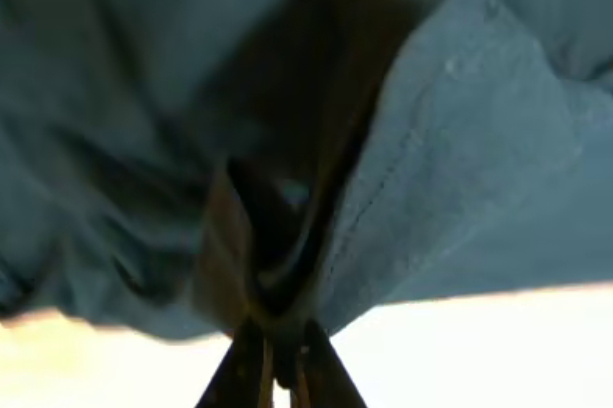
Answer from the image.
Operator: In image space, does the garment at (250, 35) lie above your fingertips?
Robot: Yes.
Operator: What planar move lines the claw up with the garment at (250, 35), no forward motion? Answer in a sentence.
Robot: Shift 1.6 cm left and 2.3 cm up.
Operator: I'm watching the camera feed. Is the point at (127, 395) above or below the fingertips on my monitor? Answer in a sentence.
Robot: In the shot, the point at (127, 395) is below the fingertips.
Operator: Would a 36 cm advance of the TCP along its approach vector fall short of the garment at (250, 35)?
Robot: no
